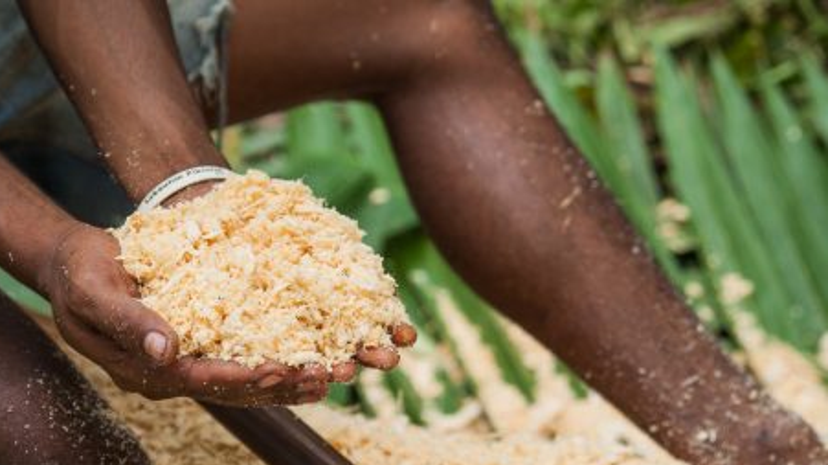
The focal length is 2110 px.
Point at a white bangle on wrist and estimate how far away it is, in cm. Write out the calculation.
Position in the image: (182, 184)
Edge pixels: (140, 203), (226, 168)
Apparent span = √((226 − 140)² + (203 − 168)²) = 93 px
Real span ≈ 5.8 cm
Distance from the camera = focal length × real span / apparent span = 2110 × 5.8 / 93 = 131.6 cm
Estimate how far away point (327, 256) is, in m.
1.244
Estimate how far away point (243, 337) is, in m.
1.194
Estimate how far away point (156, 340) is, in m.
1.162
